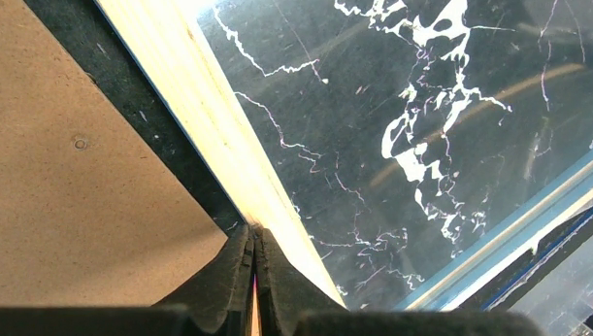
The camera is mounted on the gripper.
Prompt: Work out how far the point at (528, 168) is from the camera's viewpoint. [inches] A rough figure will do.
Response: That's 11 inches.

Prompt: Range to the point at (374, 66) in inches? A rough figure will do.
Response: 6 inches or so.

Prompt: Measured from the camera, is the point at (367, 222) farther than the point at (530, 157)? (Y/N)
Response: N

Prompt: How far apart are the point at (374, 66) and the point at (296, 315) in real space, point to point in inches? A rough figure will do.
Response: 4 inches or so.

